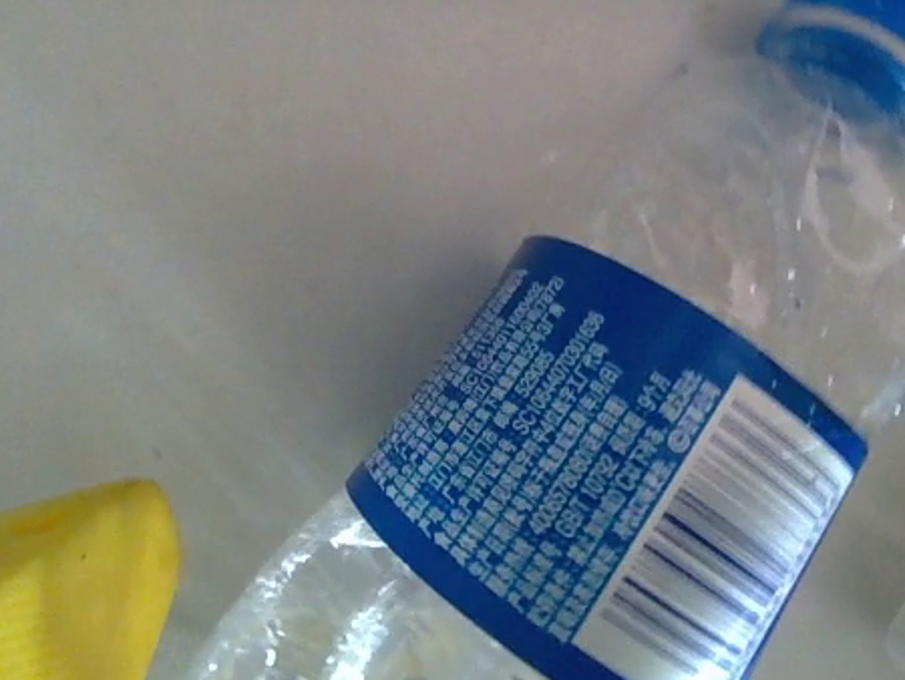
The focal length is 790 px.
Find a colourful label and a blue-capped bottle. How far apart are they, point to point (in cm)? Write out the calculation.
Colourful label: pixel (606, 475), depth ≈ 8.3 cm
Blue-capped bottle: pixel (588, 518), depth ≈ 8.1 cm
Difference in the image plane ≈ 0.4 cm
Depth difference = 8.3 - 8.1 = 0.2 cm
Straight-line distance = √(difference in the image plane² + depth difference²) = √(0.4² + 0.2²) = 0.4 cm
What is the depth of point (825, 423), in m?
0.090
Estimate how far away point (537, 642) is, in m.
0.078
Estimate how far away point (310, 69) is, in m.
0.127
